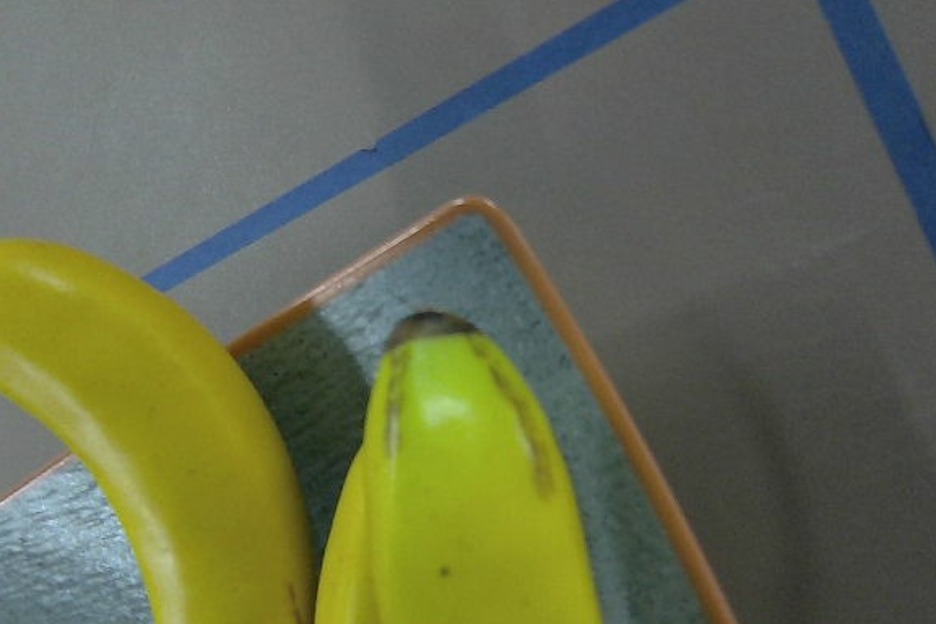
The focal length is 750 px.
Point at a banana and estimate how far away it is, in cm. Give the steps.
Location: (483, 577)
Endpoints: (372, 565), (582, 528)
Apparent span = √((582 - 372)² + (565 - 528)²) = 213 px
Actual span ≈ 3.4 cm
Distance from the camera = focal length · actual span / apparent span = 750 · 3.4 / 213 = 12.0 cm
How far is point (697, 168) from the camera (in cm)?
20.0
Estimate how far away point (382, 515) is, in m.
0.118
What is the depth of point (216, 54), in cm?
27.6
